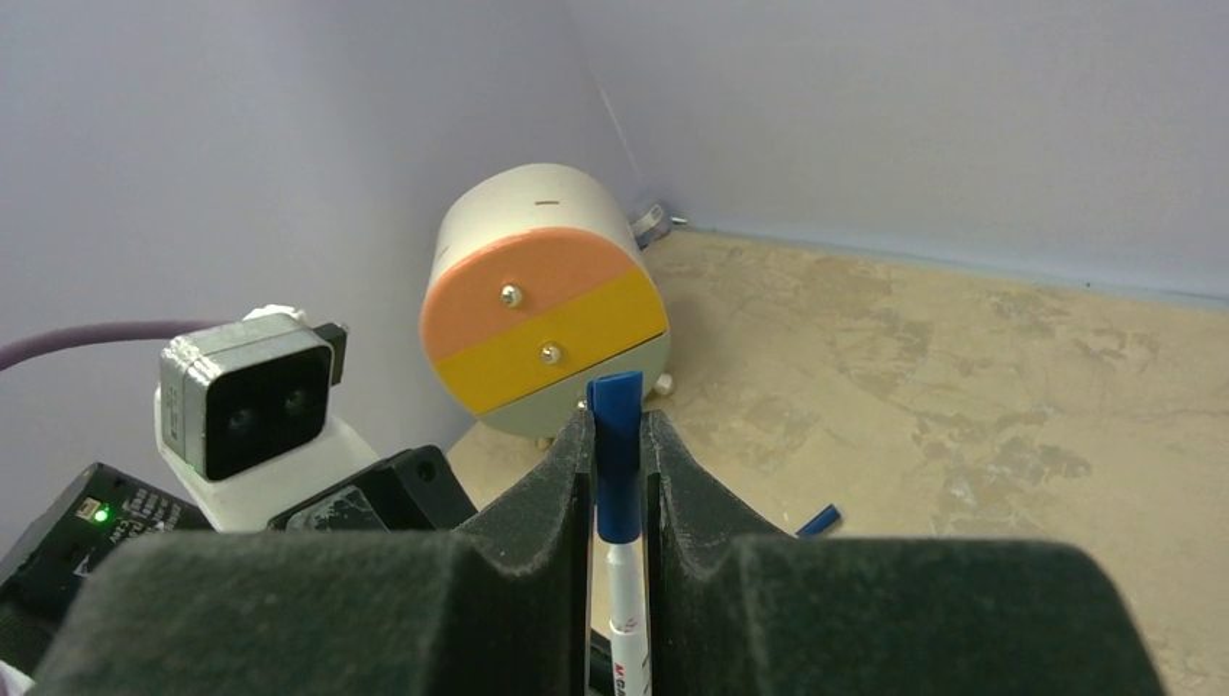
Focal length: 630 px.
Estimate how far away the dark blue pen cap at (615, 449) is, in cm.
14.5
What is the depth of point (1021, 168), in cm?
55.8
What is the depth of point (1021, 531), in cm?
44.9
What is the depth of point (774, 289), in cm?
74.5
